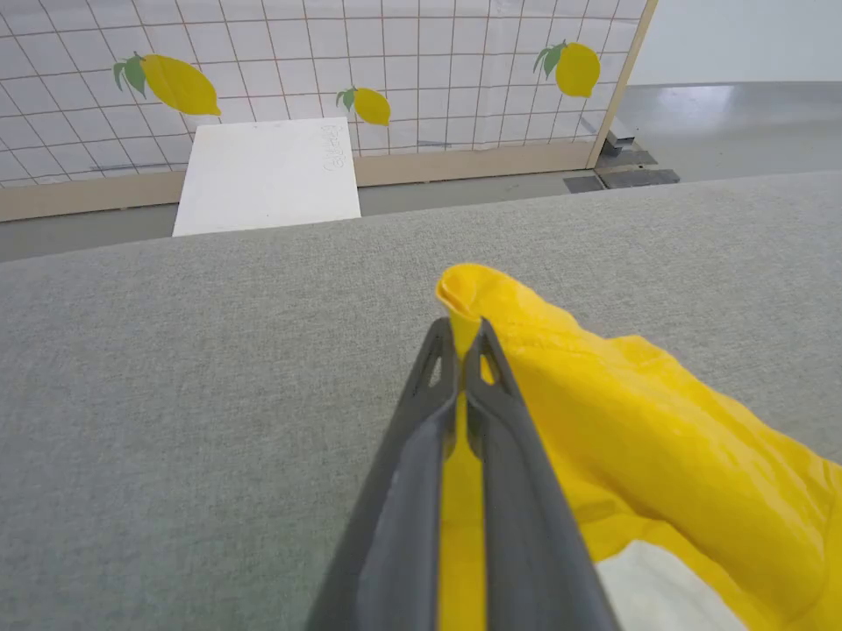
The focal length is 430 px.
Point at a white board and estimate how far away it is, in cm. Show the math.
Location: (270, 169)
Edge pixels: (184, 181), (352, 165)
Apparent size = √((352 − 184)² + (181 − 165)²) = 169 px
True size ≈ 22.2 cm
Depth = focal length × true size / apparent size = 430 × 22.2 / 169 = 56.5 cm
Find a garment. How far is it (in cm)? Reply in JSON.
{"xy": [817, 544], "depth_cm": 13.0}
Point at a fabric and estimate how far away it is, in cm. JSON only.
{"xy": [146, 386], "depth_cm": 16.9}
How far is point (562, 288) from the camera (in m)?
0.211
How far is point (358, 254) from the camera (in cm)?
22.4
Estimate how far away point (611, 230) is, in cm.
24.4
